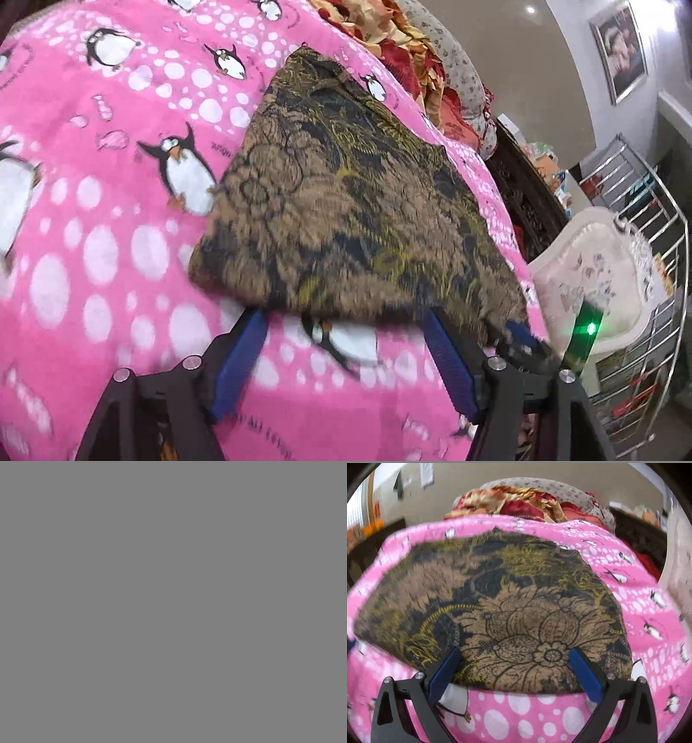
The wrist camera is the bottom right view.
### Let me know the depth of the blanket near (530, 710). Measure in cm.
Approx. 7.5 cm

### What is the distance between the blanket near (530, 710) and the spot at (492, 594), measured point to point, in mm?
Approx. 119 mm

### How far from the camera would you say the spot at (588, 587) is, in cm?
Approx. 15.1 cm

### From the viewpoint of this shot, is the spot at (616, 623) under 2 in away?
No

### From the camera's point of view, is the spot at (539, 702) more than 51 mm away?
Yes

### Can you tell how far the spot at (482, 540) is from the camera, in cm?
Approx. 23.8 cm

